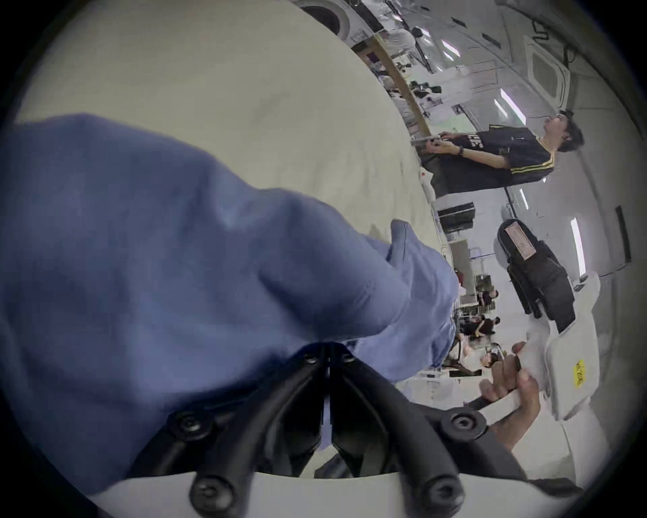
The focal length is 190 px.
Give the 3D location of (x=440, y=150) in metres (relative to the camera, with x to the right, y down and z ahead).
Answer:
(0.572, -0.535, 0.729)

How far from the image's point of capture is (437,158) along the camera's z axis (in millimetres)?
763

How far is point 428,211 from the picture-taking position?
513 mm

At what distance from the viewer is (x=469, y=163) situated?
666mm

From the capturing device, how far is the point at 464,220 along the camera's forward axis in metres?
5.244

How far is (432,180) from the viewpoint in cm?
79.7

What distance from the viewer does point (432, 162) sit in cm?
78.5

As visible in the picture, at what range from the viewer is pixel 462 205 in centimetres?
447.9

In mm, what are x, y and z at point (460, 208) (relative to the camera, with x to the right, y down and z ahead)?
(4004, -1492, 4584)

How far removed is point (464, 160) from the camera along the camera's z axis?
2.215 ft

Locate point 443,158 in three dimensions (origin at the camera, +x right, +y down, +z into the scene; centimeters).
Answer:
(58.4, -49.5, 73.7)

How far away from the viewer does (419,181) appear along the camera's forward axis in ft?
1.817
